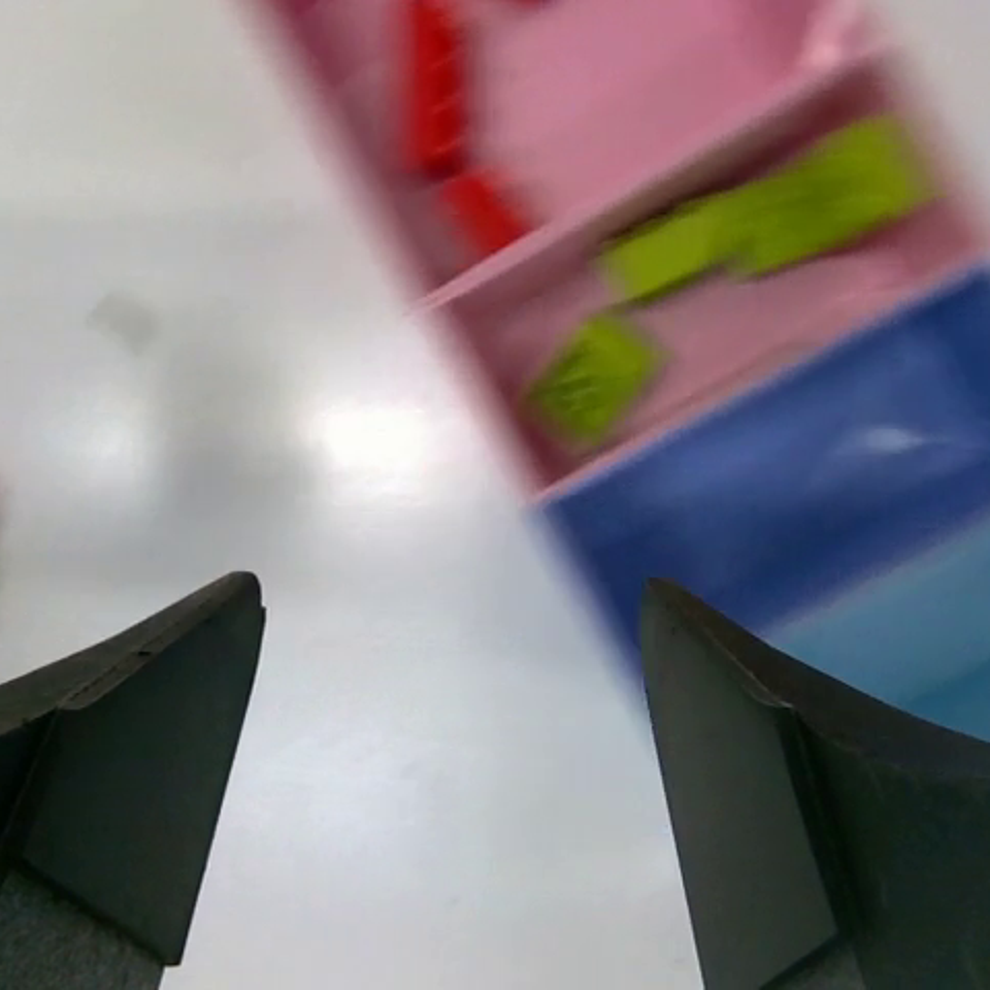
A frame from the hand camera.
To make the centring error on the blue box @ x=832, y=434 worse, should the camera be rotated right or left?
Answer: Left
Someone directly behind the camera, looking where it looks, wants to face the blue box @ x=832, y=434. Should they turn right or left?
Answer: Right
